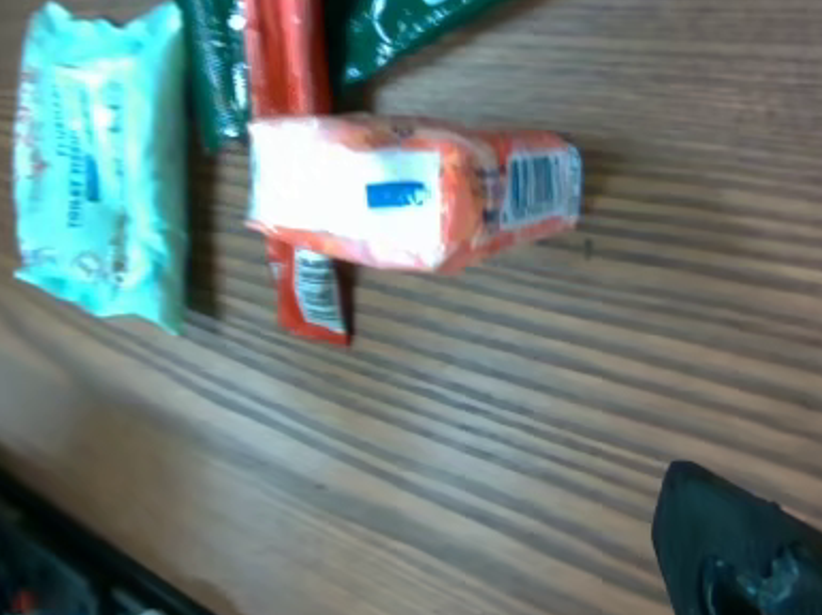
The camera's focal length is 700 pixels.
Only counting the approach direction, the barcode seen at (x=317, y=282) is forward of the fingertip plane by 133 mm.
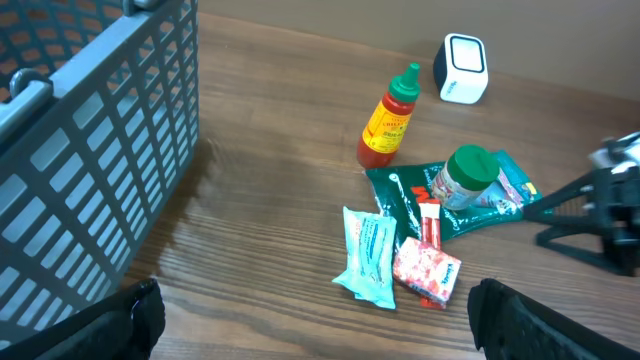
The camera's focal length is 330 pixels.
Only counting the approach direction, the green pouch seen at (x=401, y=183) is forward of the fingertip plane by 380 mm.
